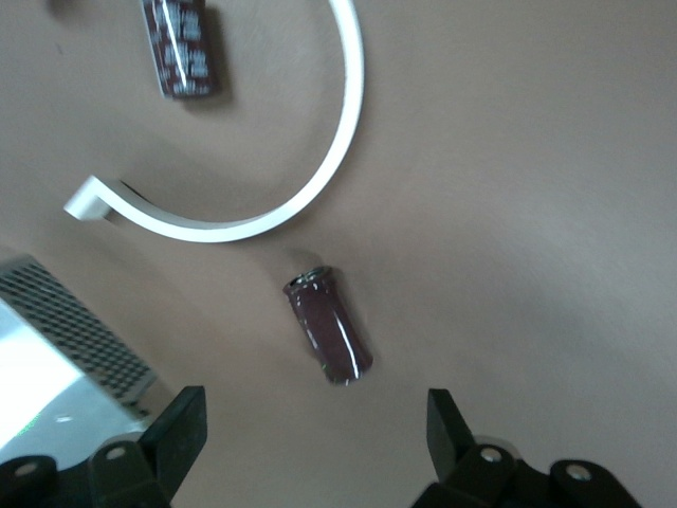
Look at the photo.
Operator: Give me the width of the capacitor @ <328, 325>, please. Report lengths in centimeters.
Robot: 2.7 centimeters
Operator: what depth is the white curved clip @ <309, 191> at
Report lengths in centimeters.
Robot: 21.2 centimeters
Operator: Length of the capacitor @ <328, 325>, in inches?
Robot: 2.7 inches
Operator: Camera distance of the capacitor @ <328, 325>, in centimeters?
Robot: 22.9 centimeters
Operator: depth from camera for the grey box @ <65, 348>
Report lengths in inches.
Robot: 8.8 inches
